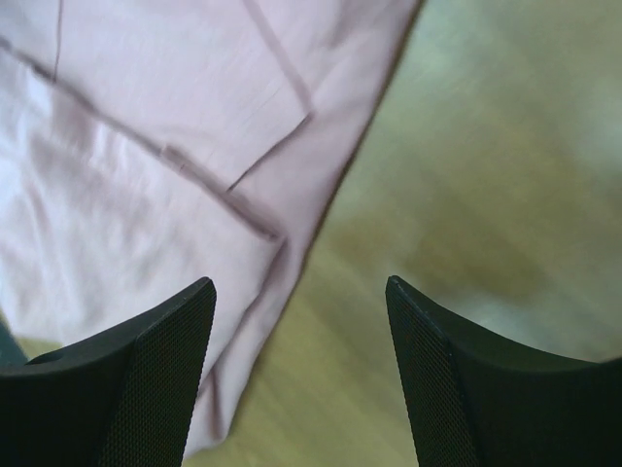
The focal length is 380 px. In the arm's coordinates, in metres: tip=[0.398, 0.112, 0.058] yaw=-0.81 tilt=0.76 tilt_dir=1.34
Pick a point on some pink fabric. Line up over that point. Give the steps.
Pink fabric: pixel (264, 121)
Where the gripper would land: (342, 255)
Offset right in the image ~ -0.041 m
Offset up in the image ~ 0.064 m
Image right, in the arm's axes = (cos(yaw), sin(yaw)) = (cos(-0.81), sin(-0.81)) = (0.689, -0.724)
Image up, in the arm's axes = (-sin(yaw), cos(yaw)) = (0.724, 0.689)
Move = offset right * image right + offset up * image up = -0.041 * (0.689, -0.724) + 0.064 * (0.724, 0.689) = (0.018, 0.074) m
New position = tip + move = (0.398, 0.112) + (0.018, 0.074) = (0.416, 0.186) m
Length of the move = sqrt(0.018**2 + 0.074**2) = 0.076 m
Lined up before the move (within 0.02 m)? 0.076 >= 0.02, so no
